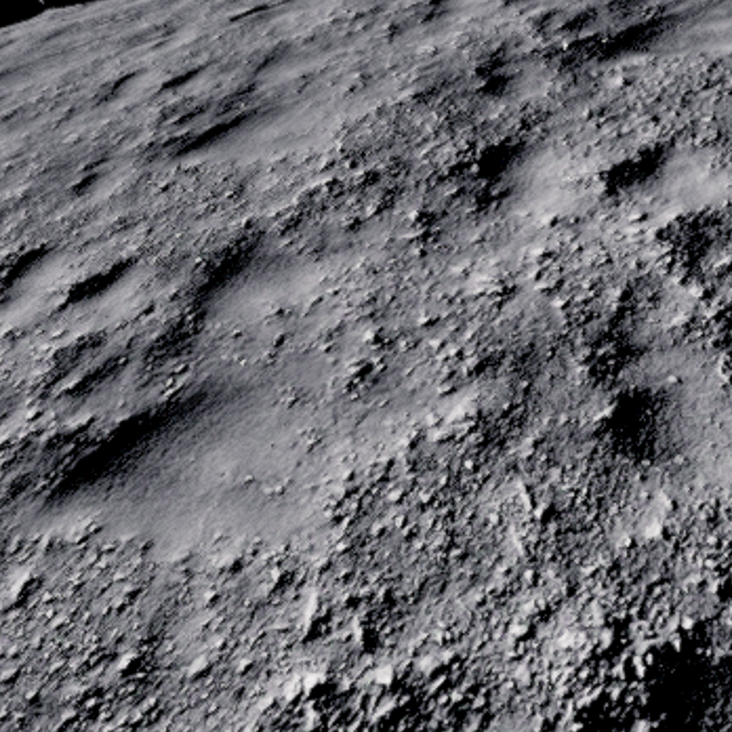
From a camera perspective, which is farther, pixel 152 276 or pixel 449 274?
pixel 152 276

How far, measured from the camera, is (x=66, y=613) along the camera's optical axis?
318cm

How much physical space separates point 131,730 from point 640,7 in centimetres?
751

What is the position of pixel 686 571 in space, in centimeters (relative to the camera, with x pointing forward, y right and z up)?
(273, 127, -82)

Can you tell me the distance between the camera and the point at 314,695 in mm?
2660

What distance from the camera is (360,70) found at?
723 centimetres

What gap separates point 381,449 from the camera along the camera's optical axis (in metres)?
3.50

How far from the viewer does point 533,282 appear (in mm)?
4191

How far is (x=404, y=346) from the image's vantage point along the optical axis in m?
4.02

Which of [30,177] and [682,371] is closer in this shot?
[682,371]

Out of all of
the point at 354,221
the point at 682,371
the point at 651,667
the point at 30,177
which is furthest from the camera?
the point at 30,177

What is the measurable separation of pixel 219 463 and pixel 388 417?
964 mm

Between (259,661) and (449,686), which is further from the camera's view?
(259,661)

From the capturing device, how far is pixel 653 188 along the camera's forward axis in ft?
15.2

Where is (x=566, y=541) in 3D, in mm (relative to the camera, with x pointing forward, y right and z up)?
(2922, 858, -763)

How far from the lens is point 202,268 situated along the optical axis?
515 centimetres

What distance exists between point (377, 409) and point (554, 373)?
0.95m

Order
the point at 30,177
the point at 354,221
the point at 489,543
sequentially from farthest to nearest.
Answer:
the point at 30,177
the point at 354,221
the point at 489,543

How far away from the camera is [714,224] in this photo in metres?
4.23

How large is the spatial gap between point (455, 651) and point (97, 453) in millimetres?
2415

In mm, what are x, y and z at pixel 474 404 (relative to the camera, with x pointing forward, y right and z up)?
(3582, 562, -213)

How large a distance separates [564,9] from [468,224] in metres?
3.89

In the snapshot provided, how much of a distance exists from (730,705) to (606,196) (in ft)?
10.8
